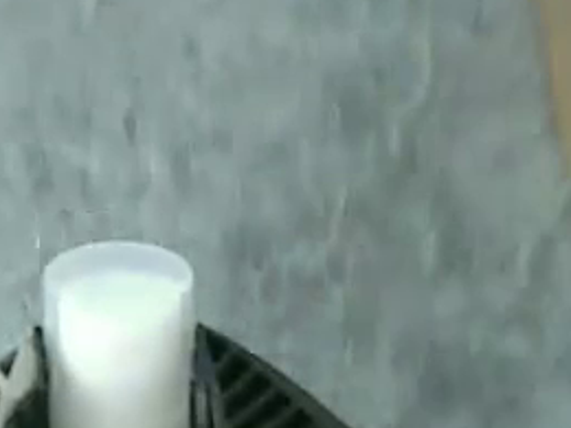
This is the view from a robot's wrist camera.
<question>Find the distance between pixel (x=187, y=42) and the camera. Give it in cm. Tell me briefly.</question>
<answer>Depth: 28.4 cm.</answer>
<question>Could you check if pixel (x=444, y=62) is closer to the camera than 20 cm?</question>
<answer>No.</answer>
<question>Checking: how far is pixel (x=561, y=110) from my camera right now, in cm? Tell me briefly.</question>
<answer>Approximately 27.9 cm.</answer>
